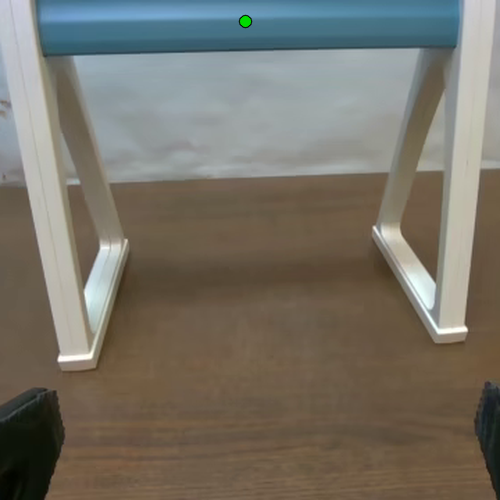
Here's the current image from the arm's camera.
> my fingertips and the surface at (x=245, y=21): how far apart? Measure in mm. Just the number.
248
